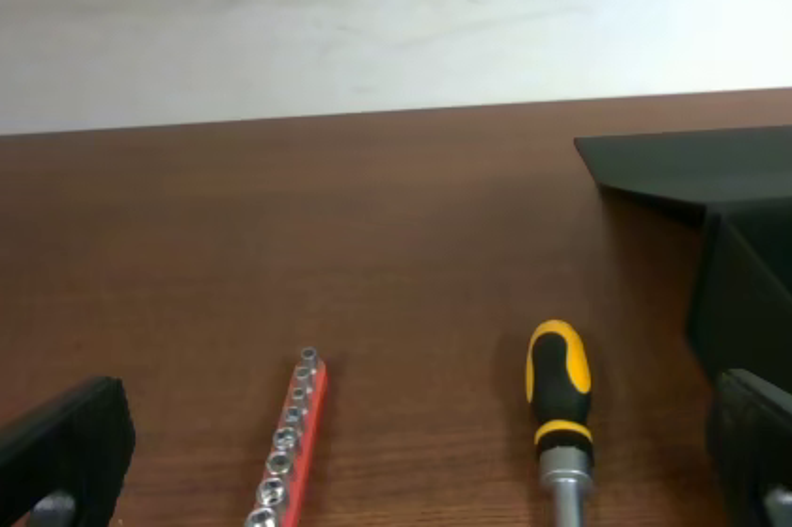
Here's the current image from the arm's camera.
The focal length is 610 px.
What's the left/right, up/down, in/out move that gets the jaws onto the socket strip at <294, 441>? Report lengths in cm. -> 5.6 cm to the left, 14.4 cm down and 12.0 cm forward to get there.
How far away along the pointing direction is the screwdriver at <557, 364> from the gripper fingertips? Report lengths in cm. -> Approx. 15.2 cm.
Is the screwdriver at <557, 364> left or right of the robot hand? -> Pretty sure it's right.
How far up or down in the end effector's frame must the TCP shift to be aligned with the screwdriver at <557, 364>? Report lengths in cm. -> The up/down move of the end effector in its own frame that lines it up with the screwdriver at <557, 364> is 12.8 cm down.
